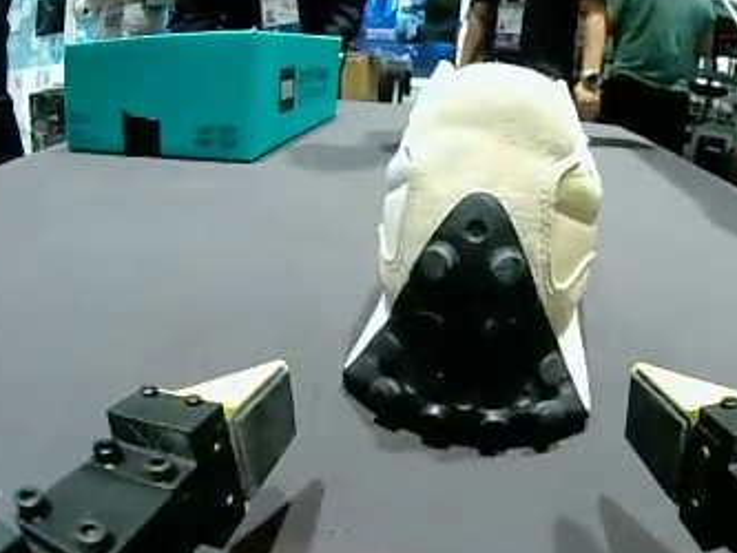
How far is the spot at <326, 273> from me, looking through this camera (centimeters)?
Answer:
approx. 27.3 cm
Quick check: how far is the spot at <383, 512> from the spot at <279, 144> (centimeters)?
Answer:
approx. 50.6 cm
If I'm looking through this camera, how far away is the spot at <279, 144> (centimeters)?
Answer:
approx. 56.5 cm
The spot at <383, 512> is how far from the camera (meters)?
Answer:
approx. 0.130 m
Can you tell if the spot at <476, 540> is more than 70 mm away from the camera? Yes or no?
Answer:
yes
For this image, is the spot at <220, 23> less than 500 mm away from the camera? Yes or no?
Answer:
no
